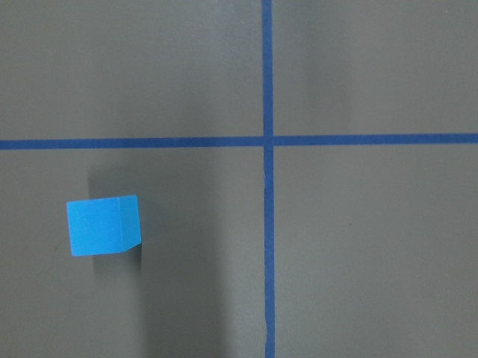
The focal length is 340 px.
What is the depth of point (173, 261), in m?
0.363
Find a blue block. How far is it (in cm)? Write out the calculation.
Pixel: (103, 225)
Endpoints: (69, 229), (138, 222)
Span in pixels = √((138 − 69)² + (229 − 222)²) = 69 px
Real span ≈ 6.5 cm
Distance from the camera = focal length × real span ÷ span in pixels = 340 × 6.5 ÷ 69 = 32.0 cm
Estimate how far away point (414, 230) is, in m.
0.352
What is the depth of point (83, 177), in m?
0.365
